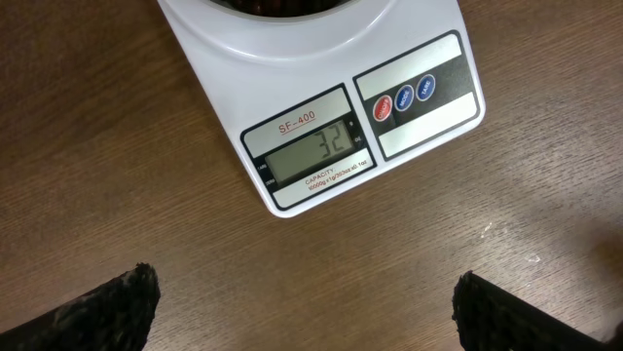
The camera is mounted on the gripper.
| the grey display longest visible dimension | 5.1 centimetres |
| distance from camera to the white scale | 18.3 centimetres |
| the grey display width (real) | 1.8 centimetres |
| depth to the grey display | 19.1 centimetres |
